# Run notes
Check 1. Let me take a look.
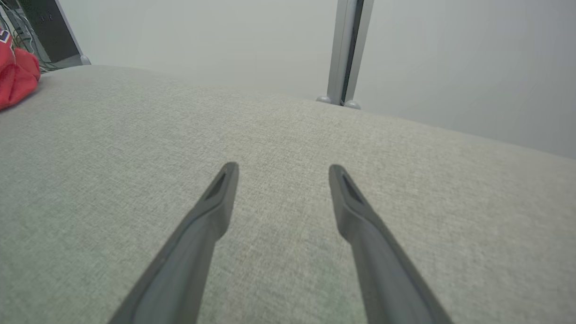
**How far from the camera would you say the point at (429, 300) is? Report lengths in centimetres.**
About 5.5 cm.

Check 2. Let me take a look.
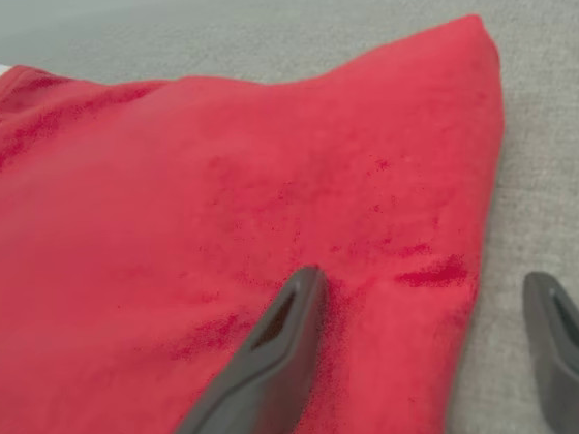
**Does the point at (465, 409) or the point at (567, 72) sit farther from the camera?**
The point at (567, 72).

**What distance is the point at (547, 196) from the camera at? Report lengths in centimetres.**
About 11.7 cm.

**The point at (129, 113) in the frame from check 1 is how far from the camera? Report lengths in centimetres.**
About 24.1 cm.

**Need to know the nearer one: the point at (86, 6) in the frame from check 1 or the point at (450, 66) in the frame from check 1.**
The point at (450, 66) in the frame from check 1.

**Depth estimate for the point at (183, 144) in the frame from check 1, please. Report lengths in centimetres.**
About 19.4 cm.

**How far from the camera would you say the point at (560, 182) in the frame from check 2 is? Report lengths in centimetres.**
About 11.8 cm.

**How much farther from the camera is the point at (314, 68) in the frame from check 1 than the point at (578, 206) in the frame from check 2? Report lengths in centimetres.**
42.2 cm.

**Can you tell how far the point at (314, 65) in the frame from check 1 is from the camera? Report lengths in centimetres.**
About 52.8 cm.

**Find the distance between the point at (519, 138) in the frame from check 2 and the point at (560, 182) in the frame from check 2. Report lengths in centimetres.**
About 2.3 cm.

